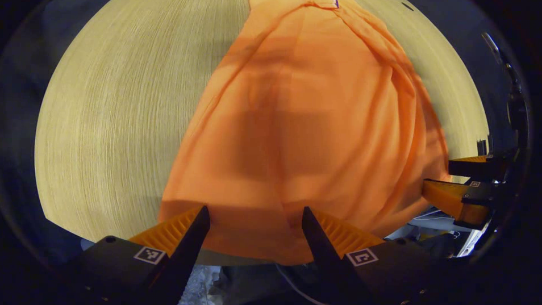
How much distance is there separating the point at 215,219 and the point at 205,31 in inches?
9.68

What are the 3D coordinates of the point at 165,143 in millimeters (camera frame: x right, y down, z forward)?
(-101, -8, 154)

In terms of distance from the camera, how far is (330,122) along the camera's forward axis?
0.173 m

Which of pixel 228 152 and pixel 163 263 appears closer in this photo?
pixel 163 263

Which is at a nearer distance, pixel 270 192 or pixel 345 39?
pixel 270 192

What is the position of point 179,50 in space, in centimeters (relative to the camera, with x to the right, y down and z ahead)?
(-10.7, -13.6, 16.3)

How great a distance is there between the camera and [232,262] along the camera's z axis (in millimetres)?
163

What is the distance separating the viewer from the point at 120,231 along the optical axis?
0.138 m

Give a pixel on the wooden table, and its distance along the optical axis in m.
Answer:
(121, 99), 0.149 m

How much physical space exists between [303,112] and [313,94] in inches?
1.06

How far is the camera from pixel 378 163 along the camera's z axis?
175mm

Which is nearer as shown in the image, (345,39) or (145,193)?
(145,193)

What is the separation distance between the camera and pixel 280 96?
170mm

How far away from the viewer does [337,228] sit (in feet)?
0.385

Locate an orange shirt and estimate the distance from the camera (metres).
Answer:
(314, 116), 0.171 metres

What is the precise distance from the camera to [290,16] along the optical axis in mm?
180

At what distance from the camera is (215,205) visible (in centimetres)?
15.2

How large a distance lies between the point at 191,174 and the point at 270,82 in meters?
0.126

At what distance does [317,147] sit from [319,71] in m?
0.094
